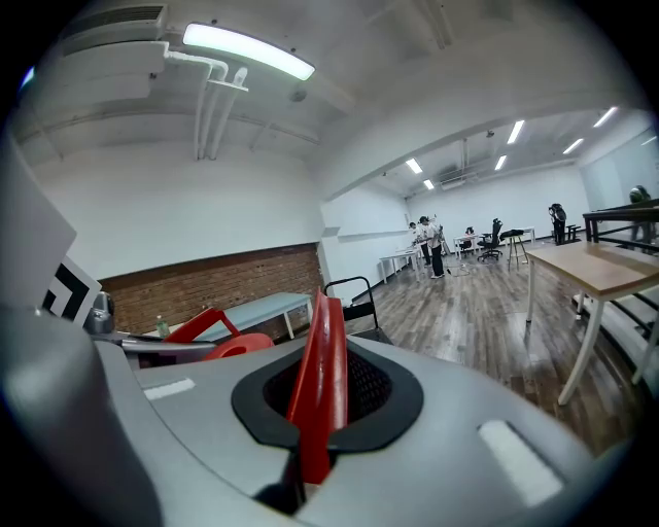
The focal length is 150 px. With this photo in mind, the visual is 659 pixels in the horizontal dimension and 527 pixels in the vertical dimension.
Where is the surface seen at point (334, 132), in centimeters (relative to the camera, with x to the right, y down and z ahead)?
(2.5, -209.0, 208.6)

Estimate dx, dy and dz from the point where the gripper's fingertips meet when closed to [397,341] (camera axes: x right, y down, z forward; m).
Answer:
(0.738, 0.855, 1.424)

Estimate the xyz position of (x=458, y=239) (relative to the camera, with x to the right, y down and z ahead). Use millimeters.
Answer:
(4106, -681, 4171)

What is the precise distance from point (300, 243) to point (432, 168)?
5197 millimetres

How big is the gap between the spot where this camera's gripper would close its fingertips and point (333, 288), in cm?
257.8

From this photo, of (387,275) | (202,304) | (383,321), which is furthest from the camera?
(387,275)

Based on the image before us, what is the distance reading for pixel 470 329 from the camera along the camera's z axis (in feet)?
4.046

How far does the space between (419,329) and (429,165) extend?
5.021 meters

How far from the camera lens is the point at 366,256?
3.759 m

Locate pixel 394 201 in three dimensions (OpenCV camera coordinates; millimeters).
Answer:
(2412, -2289, 5510)

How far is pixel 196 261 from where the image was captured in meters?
1.446

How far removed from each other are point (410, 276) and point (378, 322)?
8.464 feet

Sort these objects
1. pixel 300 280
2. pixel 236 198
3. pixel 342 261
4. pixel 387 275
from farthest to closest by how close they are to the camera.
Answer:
pixel 387 275 > pixel 342 261 > pixel 300 280 > pixel 236 198

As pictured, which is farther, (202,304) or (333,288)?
(333,288)

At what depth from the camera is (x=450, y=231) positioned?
16.900ft

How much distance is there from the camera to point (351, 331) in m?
1.996

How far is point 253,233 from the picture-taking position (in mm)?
1868

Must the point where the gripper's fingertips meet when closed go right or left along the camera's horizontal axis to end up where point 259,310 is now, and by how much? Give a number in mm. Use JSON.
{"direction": "left", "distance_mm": 696}

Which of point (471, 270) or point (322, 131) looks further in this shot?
point (471, 270)

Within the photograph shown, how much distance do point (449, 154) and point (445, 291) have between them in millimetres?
4166

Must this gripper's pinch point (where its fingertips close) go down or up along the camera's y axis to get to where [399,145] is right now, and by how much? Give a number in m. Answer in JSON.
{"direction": "up", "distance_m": 1.445}

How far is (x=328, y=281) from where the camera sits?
2684 millimetres

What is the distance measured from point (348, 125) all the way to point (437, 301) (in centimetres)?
309.4

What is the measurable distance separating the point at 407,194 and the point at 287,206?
5.672 metres

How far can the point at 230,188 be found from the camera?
1.679 meters

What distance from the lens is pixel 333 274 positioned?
268.0 cm

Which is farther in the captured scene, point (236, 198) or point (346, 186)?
point (346, 186)
